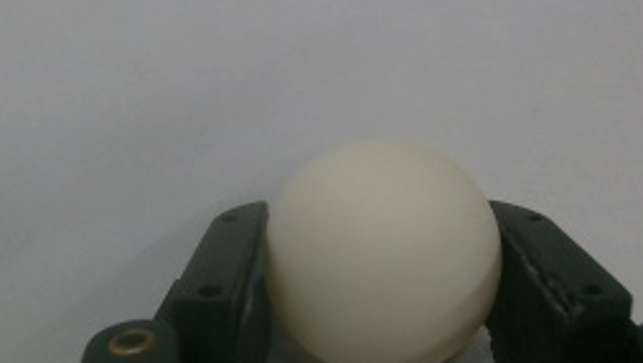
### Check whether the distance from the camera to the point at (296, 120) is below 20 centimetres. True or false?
true

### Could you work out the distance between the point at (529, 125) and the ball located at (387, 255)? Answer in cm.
9.2 centimetres

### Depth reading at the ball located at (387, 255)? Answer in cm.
6.6 centimetres

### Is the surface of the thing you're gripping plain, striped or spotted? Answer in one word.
Plain

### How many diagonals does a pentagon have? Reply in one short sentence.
A pentagon has five diagonals.

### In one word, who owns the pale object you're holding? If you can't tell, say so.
Unknown

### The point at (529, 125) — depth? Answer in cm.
14.3 centimetres

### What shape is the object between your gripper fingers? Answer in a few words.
Round, like a sphere

